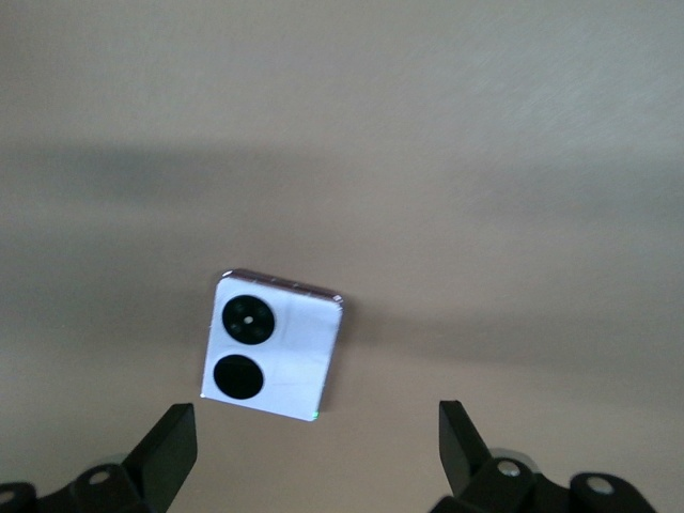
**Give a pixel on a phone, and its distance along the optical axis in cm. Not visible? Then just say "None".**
(274,359), 24.5 cm

